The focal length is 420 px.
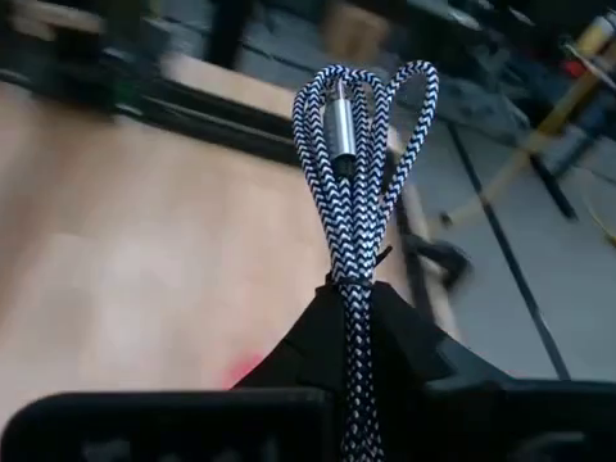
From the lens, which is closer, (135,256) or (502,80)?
(135,256)

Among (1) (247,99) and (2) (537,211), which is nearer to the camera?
(1) (247,99)

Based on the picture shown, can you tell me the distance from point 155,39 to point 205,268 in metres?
0.328

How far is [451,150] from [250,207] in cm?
263.4

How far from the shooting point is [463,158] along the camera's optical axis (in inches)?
110.20

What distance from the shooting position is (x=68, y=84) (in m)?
0.424

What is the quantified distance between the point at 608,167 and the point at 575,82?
2190 millimetres

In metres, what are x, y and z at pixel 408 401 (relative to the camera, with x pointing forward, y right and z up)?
(0.061, 0.015, -0.025)

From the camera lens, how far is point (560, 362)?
1.741 meters

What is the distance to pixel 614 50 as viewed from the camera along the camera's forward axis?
2149mm

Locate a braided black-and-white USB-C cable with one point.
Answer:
(358, 154)

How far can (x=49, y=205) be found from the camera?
1.130ft

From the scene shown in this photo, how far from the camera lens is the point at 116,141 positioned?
0.423 metres

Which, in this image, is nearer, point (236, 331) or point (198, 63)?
point (236, 331)

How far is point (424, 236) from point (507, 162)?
9.537 ft

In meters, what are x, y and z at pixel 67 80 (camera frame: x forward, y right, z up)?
(0.422, -0.244, 0.153)

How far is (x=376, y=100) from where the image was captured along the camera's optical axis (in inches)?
4.82

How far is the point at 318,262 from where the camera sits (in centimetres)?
41.1
